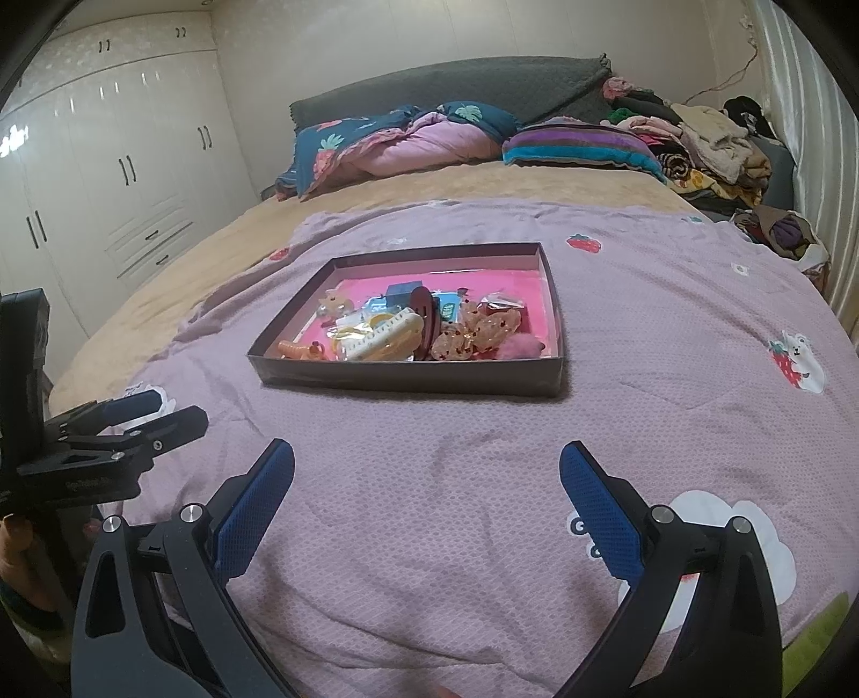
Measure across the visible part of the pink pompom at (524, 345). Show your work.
Physical span ≈ 3.8 cm
Opposite edges: (498, 347), (544, 344)
Span in pixels = sqrt((544 - 498)^2 + (347 - 344)^2) = 46 px
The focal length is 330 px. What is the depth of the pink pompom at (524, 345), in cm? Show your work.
Depth = focal length * physical span / span in pixels = 330 * 3.8 / 46 = 27.3 cm
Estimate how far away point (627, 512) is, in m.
0.07
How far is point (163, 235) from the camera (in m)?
1.66
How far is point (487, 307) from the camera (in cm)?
29.8
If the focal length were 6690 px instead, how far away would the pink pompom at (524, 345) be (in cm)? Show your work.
Depth = focal length * physical span / span in pixels = 6690 * 3.8 / 46 = 552.7 cm
